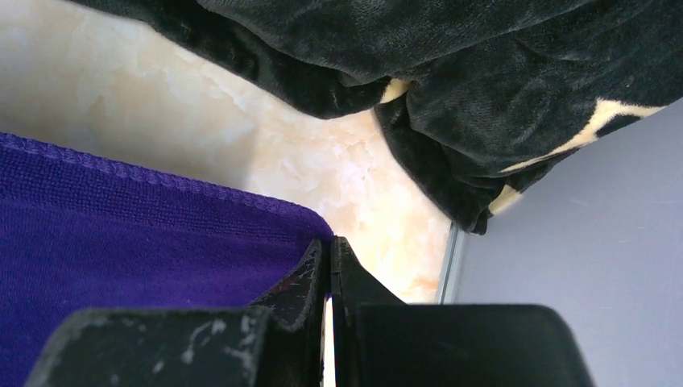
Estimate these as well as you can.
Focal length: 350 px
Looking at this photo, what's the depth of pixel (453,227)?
Maybe 349 millimeters.
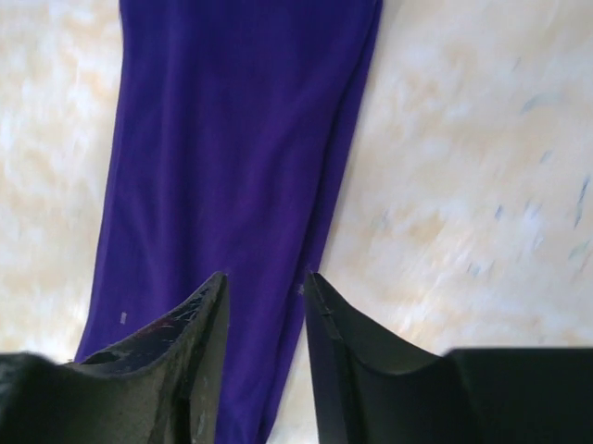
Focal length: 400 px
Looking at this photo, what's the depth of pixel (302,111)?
Maybe 223 millimeters.
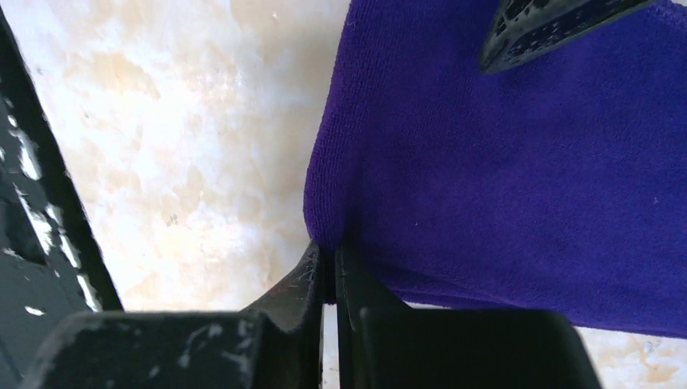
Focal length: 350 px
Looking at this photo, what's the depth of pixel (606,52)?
Maybe 130 millimeters.
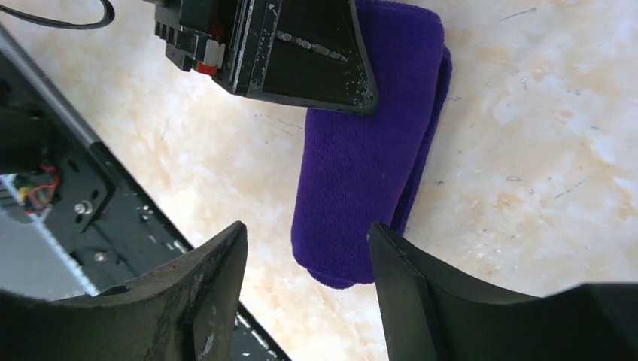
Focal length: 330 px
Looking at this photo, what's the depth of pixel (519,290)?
Maybe 208 millimeters.
